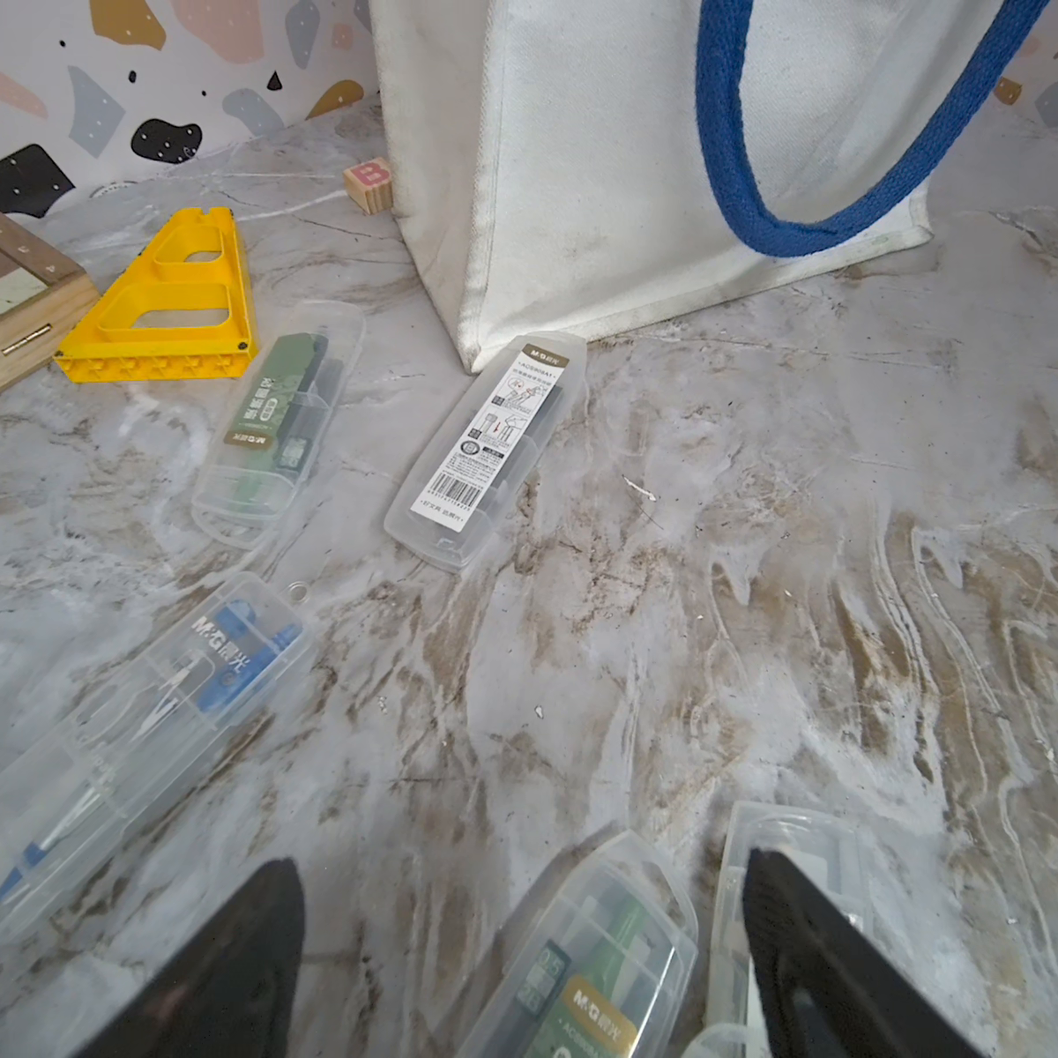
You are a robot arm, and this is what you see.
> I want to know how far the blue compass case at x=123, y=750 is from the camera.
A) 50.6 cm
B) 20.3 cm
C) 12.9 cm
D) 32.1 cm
B
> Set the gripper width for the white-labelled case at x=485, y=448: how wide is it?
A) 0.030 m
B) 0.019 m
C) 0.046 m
C
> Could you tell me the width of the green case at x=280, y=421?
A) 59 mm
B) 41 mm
B
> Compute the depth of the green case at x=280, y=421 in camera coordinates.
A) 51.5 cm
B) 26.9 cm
B
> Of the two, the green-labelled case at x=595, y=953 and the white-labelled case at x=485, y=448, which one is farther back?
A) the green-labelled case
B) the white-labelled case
B
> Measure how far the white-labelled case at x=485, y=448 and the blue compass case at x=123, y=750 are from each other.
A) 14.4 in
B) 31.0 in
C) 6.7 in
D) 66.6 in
C
